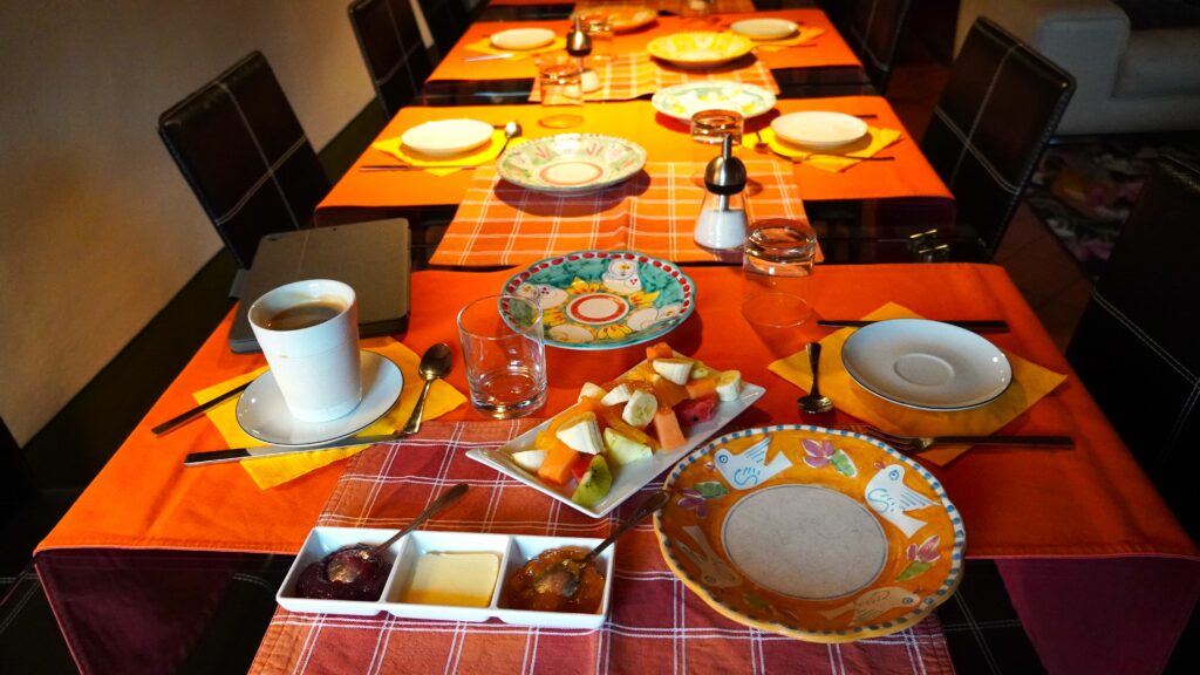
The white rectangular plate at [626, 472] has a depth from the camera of 0.904 m.
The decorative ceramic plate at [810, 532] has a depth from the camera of 0.847 m.
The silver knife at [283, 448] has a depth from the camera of 0.957 m.
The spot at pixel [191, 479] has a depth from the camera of 0.941 m.
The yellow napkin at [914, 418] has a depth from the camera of 0.974 m.
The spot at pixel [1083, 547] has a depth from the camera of 0.835 m.
